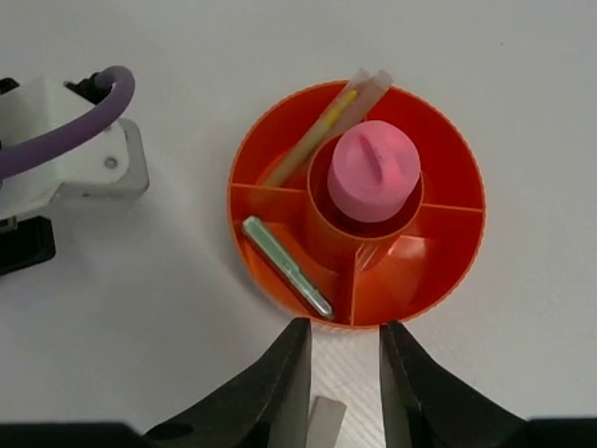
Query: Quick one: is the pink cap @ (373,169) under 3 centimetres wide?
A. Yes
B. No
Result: B.
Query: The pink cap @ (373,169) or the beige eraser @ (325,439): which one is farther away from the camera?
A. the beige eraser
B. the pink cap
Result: A.
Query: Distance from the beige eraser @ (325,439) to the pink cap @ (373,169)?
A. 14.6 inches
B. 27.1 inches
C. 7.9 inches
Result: C.
